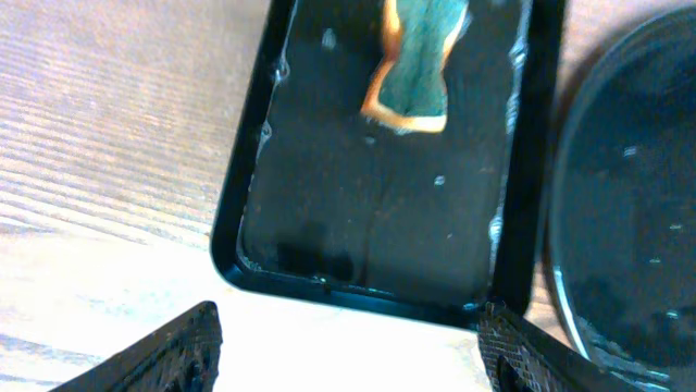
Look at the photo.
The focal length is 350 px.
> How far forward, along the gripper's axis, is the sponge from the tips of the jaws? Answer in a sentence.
Along where the gripper points, the separation between its tips and the sponge is 15.3 cm.
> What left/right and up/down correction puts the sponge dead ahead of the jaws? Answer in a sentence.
The sideways and vertical offset from the gripper's axis to the sponge is 3.4 cm to the right and 2.8 cm up.
